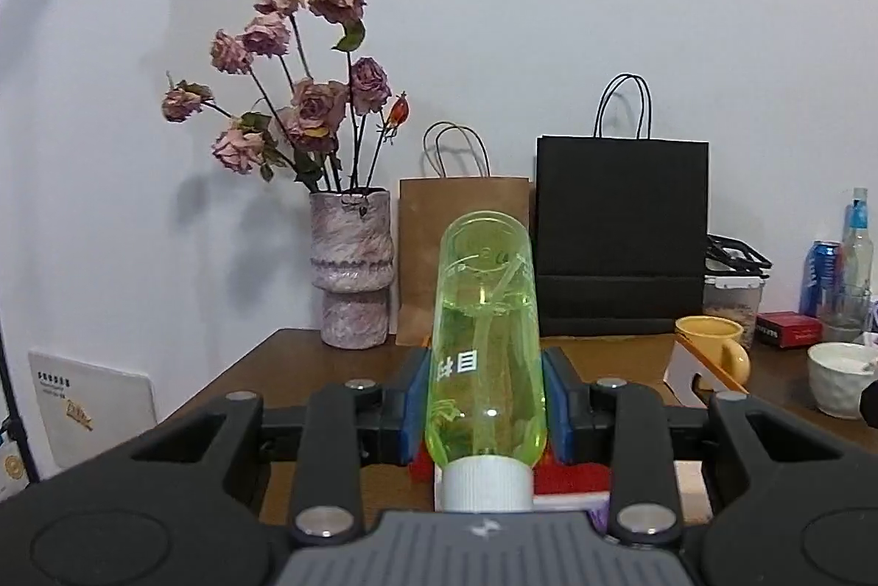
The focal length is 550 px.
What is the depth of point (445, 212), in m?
0.852
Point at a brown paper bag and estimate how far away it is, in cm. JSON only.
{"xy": [431, 203], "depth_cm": 85.8}
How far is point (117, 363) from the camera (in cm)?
97.4
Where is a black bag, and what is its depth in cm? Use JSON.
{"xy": [619, 220], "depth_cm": 78.2}
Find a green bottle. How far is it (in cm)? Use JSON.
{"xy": [484, 427], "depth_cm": 12.0}
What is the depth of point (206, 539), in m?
0.051
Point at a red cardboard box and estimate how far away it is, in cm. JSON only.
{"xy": [787, 330], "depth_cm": 78.9}
